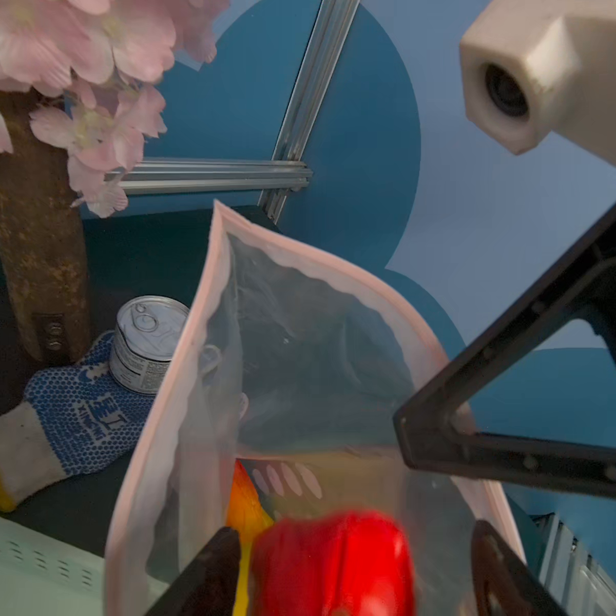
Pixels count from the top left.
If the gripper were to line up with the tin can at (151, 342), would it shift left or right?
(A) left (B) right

A

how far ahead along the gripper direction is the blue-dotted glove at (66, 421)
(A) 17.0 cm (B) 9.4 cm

A

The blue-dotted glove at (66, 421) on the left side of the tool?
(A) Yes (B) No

A

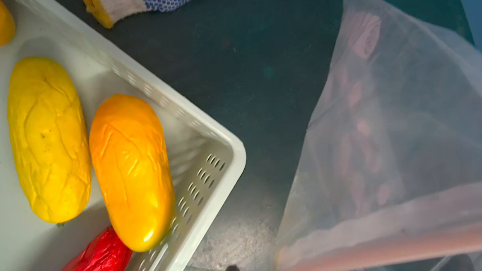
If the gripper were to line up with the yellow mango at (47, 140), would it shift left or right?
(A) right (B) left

B

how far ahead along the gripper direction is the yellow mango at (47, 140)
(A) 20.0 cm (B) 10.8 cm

B

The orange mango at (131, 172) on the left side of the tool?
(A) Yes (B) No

A

